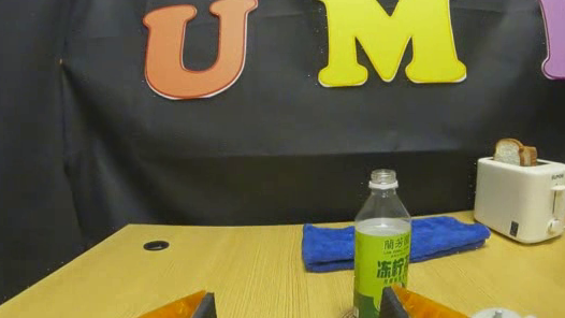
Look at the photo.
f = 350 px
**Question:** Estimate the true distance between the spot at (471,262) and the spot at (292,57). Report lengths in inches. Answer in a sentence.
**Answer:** A string stretched from the spot at (471,262) to the spot at (292,57) would measure 22.9 inches.

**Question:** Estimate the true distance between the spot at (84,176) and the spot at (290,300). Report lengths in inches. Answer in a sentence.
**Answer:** A string stretched from the spot at (84,176) to the spot at (290,300) would measure 26.1 inches.

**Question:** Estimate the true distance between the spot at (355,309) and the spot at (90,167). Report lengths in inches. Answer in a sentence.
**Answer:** A string stretched from the spot at (355,309) to the spot at (90,167) would measure 29.8 inches.

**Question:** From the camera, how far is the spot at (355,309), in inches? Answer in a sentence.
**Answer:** The range from the camera to the spot at (355,309) is 13.5 inches.

